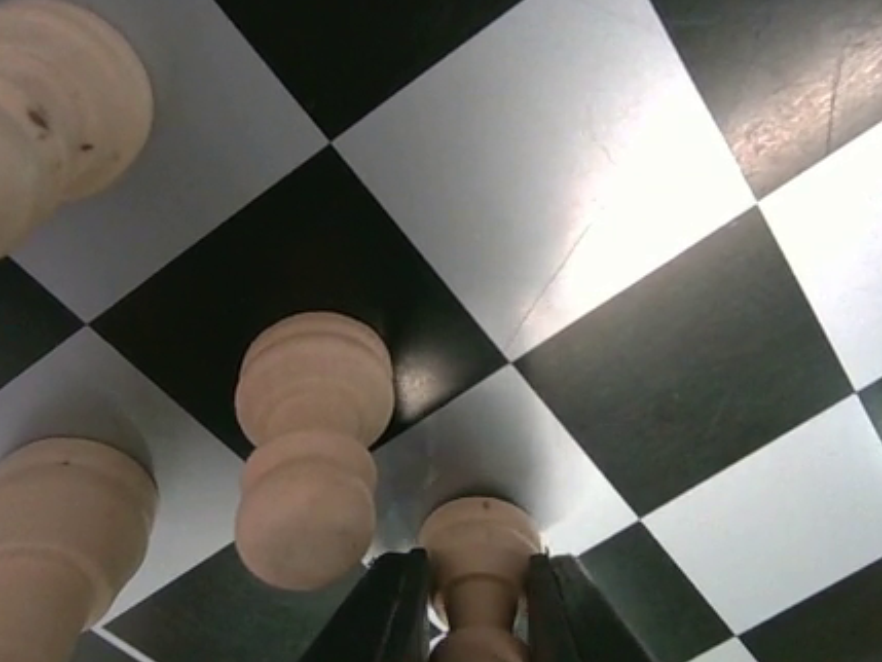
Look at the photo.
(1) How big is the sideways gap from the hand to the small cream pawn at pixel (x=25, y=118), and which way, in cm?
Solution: Left: 3 centimetres.
